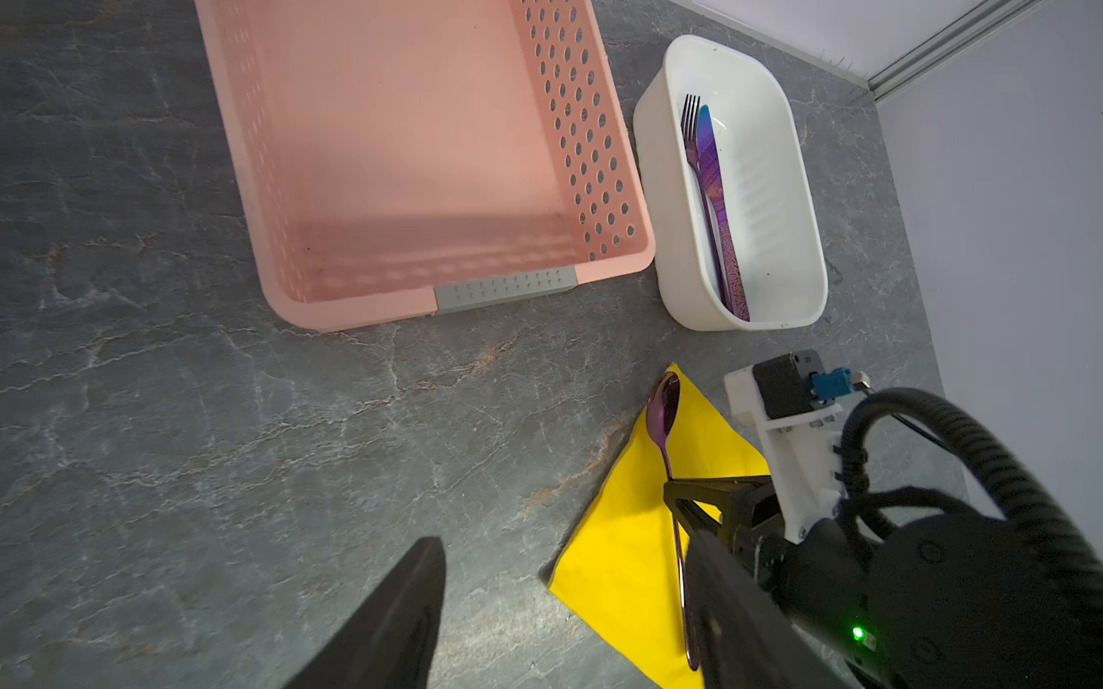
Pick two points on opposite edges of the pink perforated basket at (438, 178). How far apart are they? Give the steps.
Physical size ≈ 21.4 cm
Opposite edges: (236, 171), (617, 101)
Size in pixels = √((617 - 236)² + (171 - 101)²) = 387 px
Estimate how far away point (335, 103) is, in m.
0.257
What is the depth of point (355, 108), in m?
0.262
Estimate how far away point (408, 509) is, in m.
0.240
